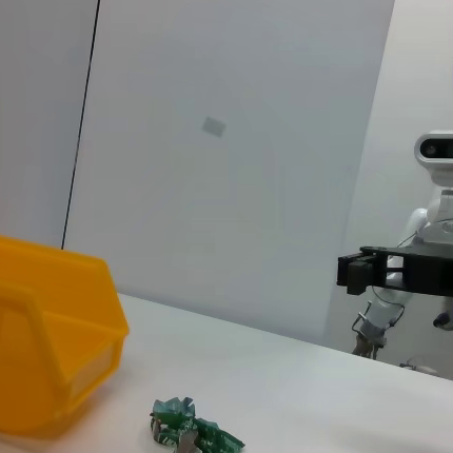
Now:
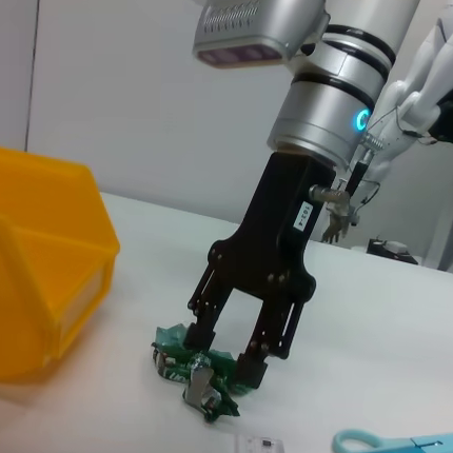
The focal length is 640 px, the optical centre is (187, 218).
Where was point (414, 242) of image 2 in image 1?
[446, 370]
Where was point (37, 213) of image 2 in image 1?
[61, 299]
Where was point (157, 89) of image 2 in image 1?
[176, 205]
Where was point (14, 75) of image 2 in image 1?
[55, 192]
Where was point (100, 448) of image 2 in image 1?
out of view
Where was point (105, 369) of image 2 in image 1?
[108, 432]
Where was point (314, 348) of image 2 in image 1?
[298, 429]
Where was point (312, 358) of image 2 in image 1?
[294, 437]
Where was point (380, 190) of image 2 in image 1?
[409, 314]
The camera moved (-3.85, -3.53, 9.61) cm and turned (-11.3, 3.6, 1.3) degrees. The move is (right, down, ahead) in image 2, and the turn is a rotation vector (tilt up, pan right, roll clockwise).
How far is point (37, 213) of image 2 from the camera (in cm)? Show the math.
In image 1: (61, 299)
Lens distortion: small
Without the rotation = (61, 299) rotated by (11.3, -3.6, -1.3) degrees = (20, 176)
Parallax in y = 176 − 213 = -37 px
Pixels from centre = 176 − 218 = -42 px
Depth = (focal length × move down − pixels from centre × move ahead) / parallax = (640 × (-3.53) − (-42) × 9.61) / (-37) = (-2259.2 − (-403.62)) / (-37) = -1855.58 / (-37) = 50.2 cm
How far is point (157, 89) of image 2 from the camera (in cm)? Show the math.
In image 1: (176, 205)
Lens distortion: small
Without the rotation = (176, 205) rotated by (11.3, -3.6, -1.3) degrees = (133, 77)
Parallax in x = 133 − 157 = -24 px
Pixels from centre = 133 − 187 = -54 px
Depth = (focal length × move right − pixels from centre × move ahead) / parallax = (640 × (-3.85) − (-54) × 9.61) / (-24) = (-2464 − (-518.94)) / (-24) = -1945.06 / (-24) = 81.0 cm
